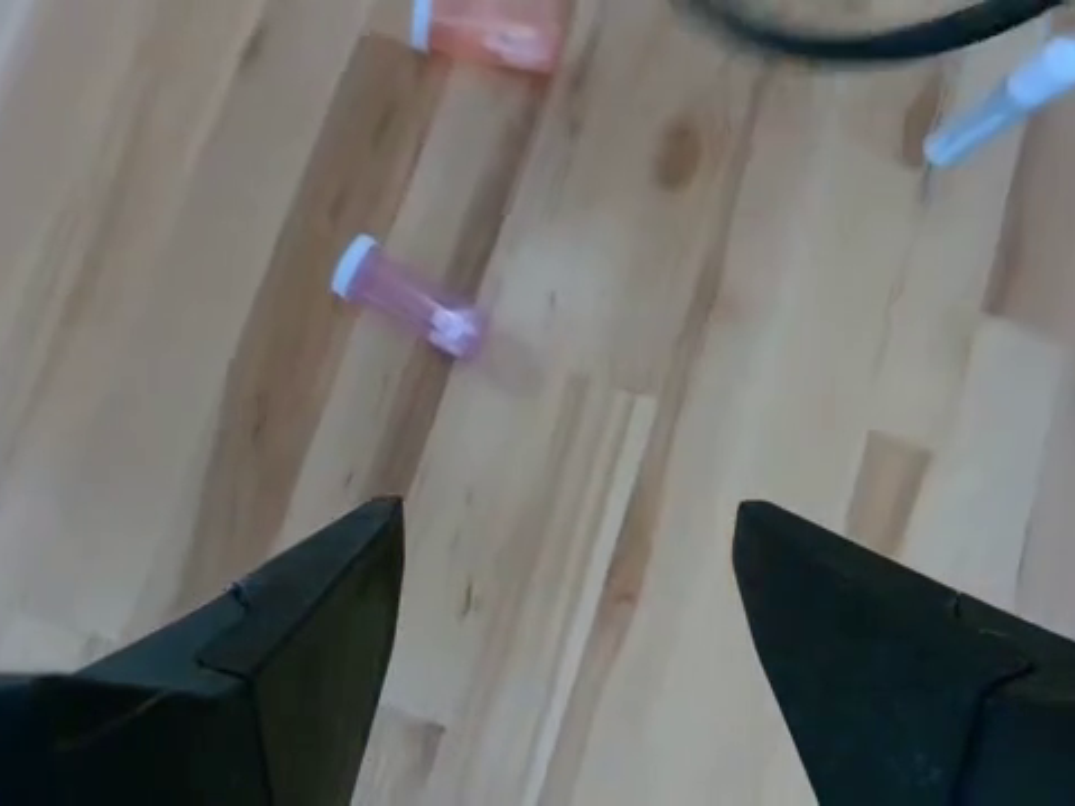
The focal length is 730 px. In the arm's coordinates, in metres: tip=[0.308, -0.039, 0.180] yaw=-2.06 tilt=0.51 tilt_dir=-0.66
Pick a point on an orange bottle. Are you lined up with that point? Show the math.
Orange bottle: at (505, 43)
Where the gripper would land: (501, 526)
Error right in the picture ≈ 0.001 m
Error up in the picture ≈ 0.216 m
Picture right, in the arm's axes = (cos(yaw), sin(yaw)) = (cos(-2.06), sin(-2.06)) = (-0.470, -0.883)
Picture up, in the arm's axes = (-sin(yaw), cos(yaw)) = (0.883, -0.470)
Move = error right · picture right + error up · picture up = 0.001 · (-0.470, -0.883) + 0.216 · (0.883, -0.470) = (0.190, -0.102) m
New position = tip + move = (0.308, -0.039) + (0.190, -0.102) = (0.498, -0.141) m
Distance to move = √(0.190² + (-0.102)²) = 0.216 m
Lined up (within 0.02 m)? 0.216 ≥ 0.02, so no
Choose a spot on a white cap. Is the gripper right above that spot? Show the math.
White cap: at (1053, 75)
Where the gripper would land: (501, 526)
Error right in the picture ≈ 0.205 m
Error up in the picture ≈ 0.169 m
Picture right, in the arm's axes = (cos(yaw), sin(yaw)) = (cos(-2.06), sin(-2.06)) = (-0.470, -0.883)
Picture up, in the arm's axes = (-sin(yaw), cos(yaw)) = (0.883, -0.470)
Move = error right · picture right + error up · picture up = 0.205 · (-0.470, -0.883) + 0.169 · (0.883, -0.470) = (0.053, -0.260) m
New position = tip + move = (0.308, -0.039) + (0.053, -0.260) = (0.361, -0.299) m
Distance to move = √(0.053² + (-0.260)²) = 0.265 m
Lined up (within 0.02 m)? 0.265 ≥ 0.02, so no
